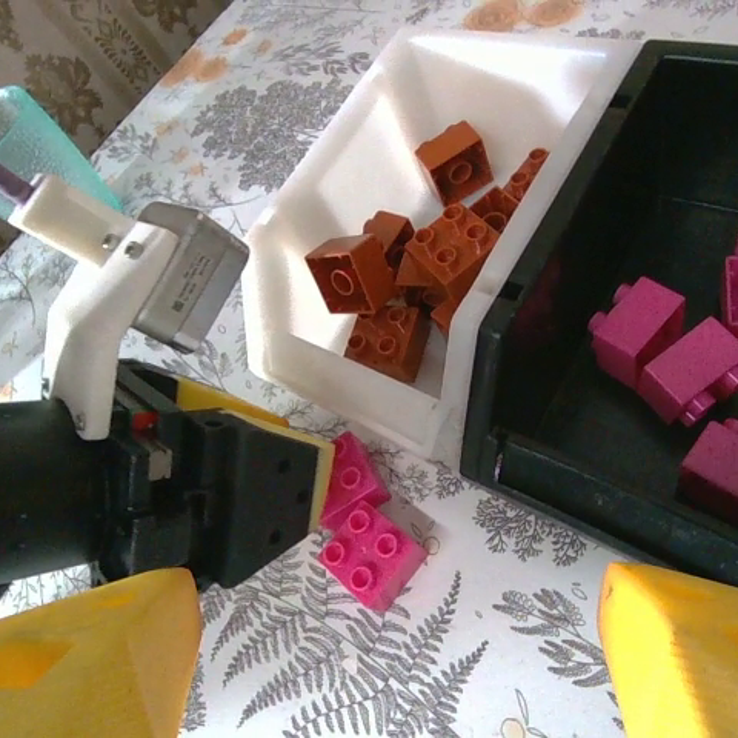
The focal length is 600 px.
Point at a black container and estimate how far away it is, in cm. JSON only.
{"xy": [703, 122], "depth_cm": 23.9}
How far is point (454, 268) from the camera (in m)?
0.249
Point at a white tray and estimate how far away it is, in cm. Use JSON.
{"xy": [518, 88], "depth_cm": 27.6}
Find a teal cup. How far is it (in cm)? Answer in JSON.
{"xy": [6, 122], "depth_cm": 39.4}
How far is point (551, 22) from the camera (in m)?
0.377
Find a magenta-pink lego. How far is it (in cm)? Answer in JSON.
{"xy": [372, 557], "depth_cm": 24.1}
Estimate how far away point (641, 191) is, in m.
0.262
